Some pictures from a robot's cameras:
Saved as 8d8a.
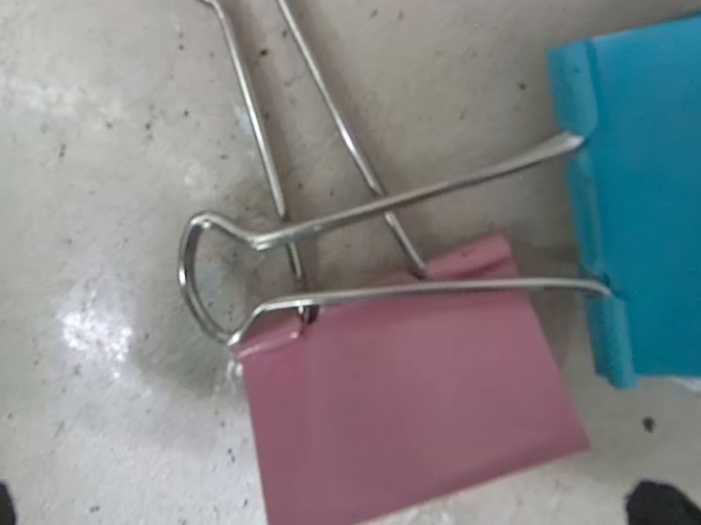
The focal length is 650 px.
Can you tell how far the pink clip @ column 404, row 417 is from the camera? about 109mm
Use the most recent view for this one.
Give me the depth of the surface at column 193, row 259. about 119mm
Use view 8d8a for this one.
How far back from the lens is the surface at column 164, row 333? about 124mm
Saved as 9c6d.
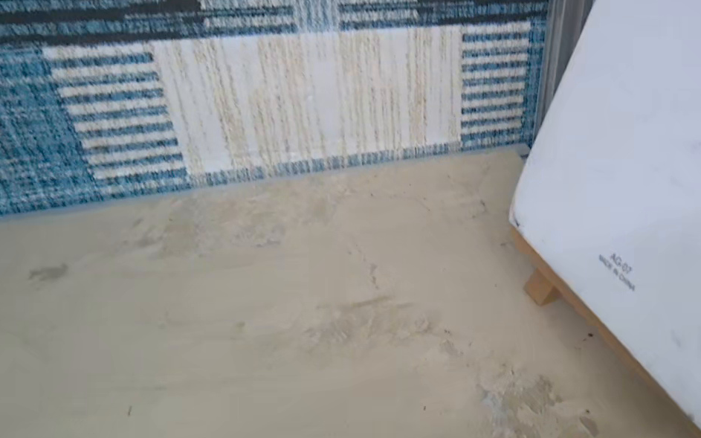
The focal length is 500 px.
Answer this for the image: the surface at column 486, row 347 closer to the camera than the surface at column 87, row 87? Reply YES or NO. YES
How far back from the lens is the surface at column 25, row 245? about 427mm
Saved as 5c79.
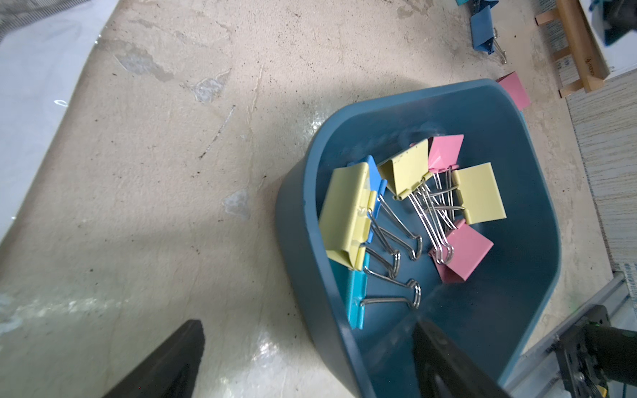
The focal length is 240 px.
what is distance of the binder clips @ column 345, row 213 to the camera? about 133mm
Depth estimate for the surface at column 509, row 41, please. about 405mm
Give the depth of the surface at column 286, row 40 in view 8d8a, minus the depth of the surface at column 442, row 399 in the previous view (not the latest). -172mm
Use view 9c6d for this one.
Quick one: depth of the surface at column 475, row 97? about 489mm
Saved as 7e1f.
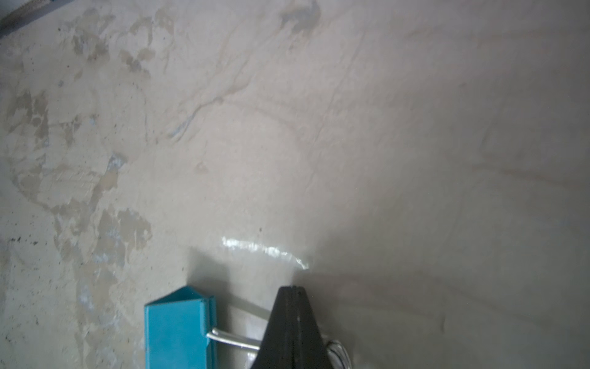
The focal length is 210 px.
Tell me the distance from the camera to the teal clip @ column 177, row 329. about 100mm
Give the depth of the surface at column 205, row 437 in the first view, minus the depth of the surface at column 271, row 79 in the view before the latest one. -36mm
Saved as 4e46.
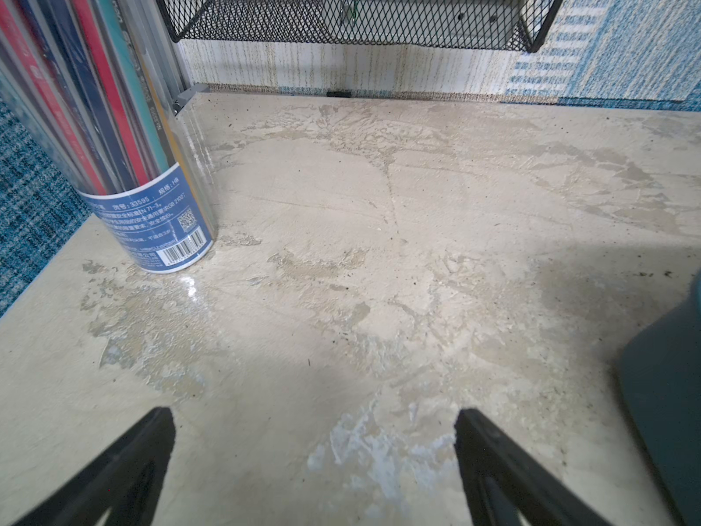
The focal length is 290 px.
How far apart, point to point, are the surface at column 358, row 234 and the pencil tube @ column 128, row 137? about 156mm
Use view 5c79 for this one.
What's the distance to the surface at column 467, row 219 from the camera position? about 219mm
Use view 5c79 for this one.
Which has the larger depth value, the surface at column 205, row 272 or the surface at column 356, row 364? the surface at column 205, row 272
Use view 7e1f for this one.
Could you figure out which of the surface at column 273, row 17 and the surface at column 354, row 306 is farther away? the surface at column 273, row 17
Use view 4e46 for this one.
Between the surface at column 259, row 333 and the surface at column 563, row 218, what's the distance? about 243mm
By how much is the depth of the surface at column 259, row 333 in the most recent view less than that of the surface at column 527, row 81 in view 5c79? 236mm
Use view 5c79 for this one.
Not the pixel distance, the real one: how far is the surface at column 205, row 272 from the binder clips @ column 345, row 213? about 80mm
